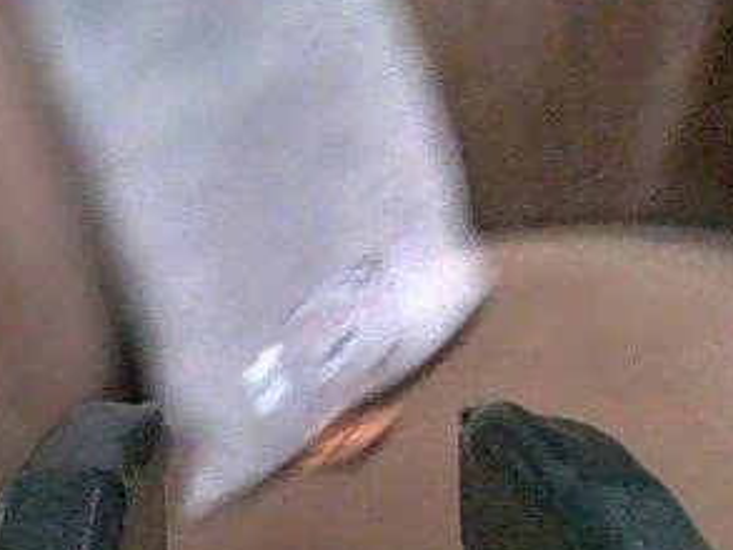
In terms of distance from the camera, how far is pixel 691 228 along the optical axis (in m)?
0.852

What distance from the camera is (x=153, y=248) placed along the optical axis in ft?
1.762

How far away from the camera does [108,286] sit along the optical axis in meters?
0.566

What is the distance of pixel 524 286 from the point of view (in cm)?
76.5

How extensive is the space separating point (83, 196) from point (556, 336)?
334 millimetres

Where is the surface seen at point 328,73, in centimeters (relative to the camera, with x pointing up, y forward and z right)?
(10.8, 56.3, -2.2)

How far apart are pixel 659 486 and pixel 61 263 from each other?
19.82 inches

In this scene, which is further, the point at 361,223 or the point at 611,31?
the point at 611,31

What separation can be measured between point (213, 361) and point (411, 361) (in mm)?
142

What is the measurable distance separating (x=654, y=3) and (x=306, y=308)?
1.250 feet

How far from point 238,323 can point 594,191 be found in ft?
1.264

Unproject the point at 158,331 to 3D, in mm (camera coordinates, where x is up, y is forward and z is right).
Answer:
(-32, 554, -115)

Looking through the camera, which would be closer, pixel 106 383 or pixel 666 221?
pixel 106 383

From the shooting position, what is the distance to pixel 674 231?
855 mm

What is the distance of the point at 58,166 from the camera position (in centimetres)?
54.5

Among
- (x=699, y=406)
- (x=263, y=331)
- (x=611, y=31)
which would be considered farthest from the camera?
(x=611, y=31)

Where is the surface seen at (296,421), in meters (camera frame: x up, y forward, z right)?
(-0.085, 0.575, -0.040)

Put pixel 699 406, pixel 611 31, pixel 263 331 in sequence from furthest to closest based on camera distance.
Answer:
pixel 611 31, pixel 699 406, pixel 263 331

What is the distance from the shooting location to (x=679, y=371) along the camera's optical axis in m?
0.677

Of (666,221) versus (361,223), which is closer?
(361,223)

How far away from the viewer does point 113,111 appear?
1.684 ft

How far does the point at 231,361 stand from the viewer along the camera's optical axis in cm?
55.4

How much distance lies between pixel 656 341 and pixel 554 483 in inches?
25.55
